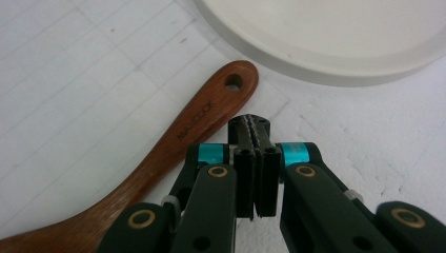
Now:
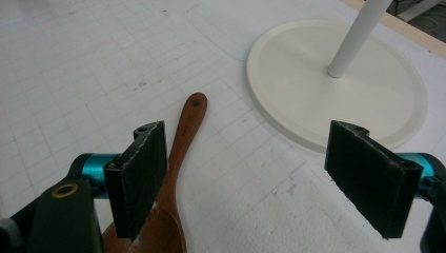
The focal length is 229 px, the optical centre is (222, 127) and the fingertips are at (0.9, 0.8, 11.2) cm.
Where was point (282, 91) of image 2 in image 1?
out of view
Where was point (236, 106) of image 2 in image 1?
[168, 17]
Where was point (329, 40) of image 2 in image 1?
out of view
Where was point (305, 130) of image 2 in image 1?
[288, 46]
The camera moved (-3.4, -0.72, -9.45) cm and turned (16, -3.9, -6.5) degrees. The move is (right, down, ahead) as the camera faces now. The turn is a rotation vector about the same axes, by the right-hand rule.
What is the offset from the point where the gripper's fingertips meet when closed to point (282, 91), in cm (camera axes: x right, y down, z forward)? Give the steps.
Match in image 1: out of view, so can't triangulate
Depth ≈ 24.8 cm
Right of the camera = (x - centre x) * depth / focal length = (282 - 222) * 24.8 / 229 = 6.5 cm
Down from the camera = (y - centre y) * depth / focal length = (91 - 127) * 24.8 / 229 = -3.9 cm
From the fingertips = (right, down, depth) - fingertips = (6.5, -3.9, 24.8) - (0.9, 0.8, 11.2) = (5.6, -4.7, 13.6) cm
Between the fingers? no
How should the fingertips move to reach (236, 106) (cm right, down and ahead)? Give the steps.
Match in image 1: (168, 17)
Lens distortion: small
Without the rotation = (168, 17) rotated by (-16, 3.9, 6.5) degrees = (196, 85)
Disparity in x = 196 - 236 = -40 px
Pixels from centre = 196 - 222 = -26 px
Depth = (focal length * move right - pixels from centre * move ahead) / disparity = (229 * (-3.4) - (-26) * (-9.45)) / (-40) = (-778.6 - 245.7) / (-40) = -1024.3 / (-40) = 25.6 cm
Right of the camera = (x - centre x) * depth / focal length = (236 - 222) * 25.6 / 229 = 1.6 cm
Down from the camera = (y - centre y) * depth / focal length = (106 - 127) * 25.6 / 229 = -2.3 cm
From the fingertips = (right, down, depth) - fingertips = (1.6, -2.3, 25.6) - (0.9, 0.8, 11.2) = (0.7, -3.1, 14.4) cm
Between the fingers? no
